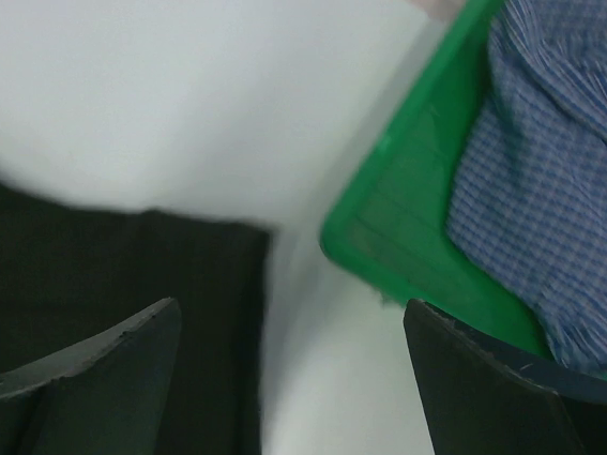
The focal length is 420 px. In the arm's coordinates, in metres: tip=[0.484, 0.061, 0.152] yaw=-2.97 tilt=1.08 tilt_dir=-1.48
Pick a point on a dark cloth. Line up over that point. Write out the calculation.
Dark cloth: at (44, 273)
Going straight down, the gripper lands at: (267, 321)
Gap right in the image ≈ -0.138 m
Gap up in the image ≈ 0.029 m
Image right, in the arm's axes = (cos(yaw), sin(yaw)) = (cos(-2.97), sin(-2.97)) = (-0.985, -0.171)
Image up, in the arm's axes = (-sin(yaw), cos(yaw)) = (0.171, -0.985)
Move = gap right * image right + gap up * image up = -0.138 * (-0.985, -0.171) + 0.029 * (0.171, -0.985) = (0.141, -0.005) m
Goal = tip + move = (0.484, 0.061) + (0.141, -0.005) = (0.625, 0.056) m
Length of the move = sqrt(0.141^2 + (-0.005)^2) = 0.141 m
Lined up before moving (within 0.02 m)? 0.141 >= 0.02, so no
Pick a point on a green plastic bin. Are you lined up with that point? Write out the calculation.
Green plastic bin: at (383, 230)
Going straight down, the gripper lands at: (267, 321)
Gap right in the image ≈ 0.080 m
Gap up in the image ≈ 0.062 m
Image right, in the arm's axes = (cos(yaw), sin(yaw)) = (cos(-2.97), sin(-2.97)) = (-0.985, -0.171)
Image up, in the arm's axes = (-sin(yaw), cos(yaw)) = (0.171, -0.985)
Move = gap right * image right + gap up * image up = 0.080 * (-0.985, -0.171) + 0.062 * (0.171, -0.985) = (-0.068, -0.075) m
Goal = tip + move = (0.484, 0.061) + (-0.068, -0.075) = (0.416, -0.014) m
Length of the move = sqrt((-0.068)^2 + (-0.075)^2) = 0.101 m
Lined up (within 0.02 m)? 0.101 >= 0.02, so no
